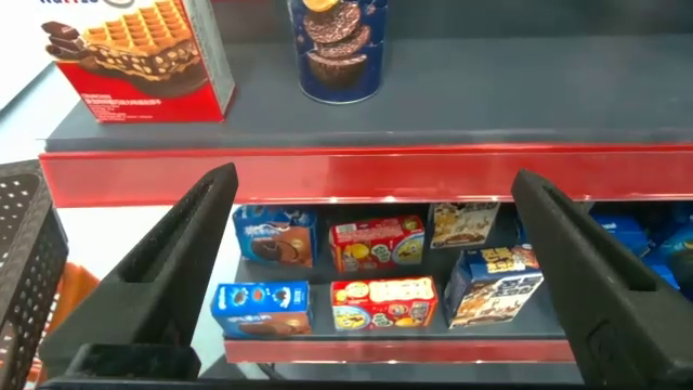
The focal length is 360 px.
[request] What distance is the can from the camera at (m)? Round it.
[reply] Seen from the camera, the can lies at a depth of 0.24 meters.
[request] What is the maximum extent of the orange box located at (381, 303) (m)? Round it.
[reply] A ruler laid along the orange box located at (381, 303) would read about 0.15 meters.
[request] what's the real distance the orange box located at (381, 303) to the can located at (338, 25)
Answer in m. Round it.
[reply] The segment joining the orange box located at (381, 303) and the can located at (338, 25) has a length of 0.40 meters.
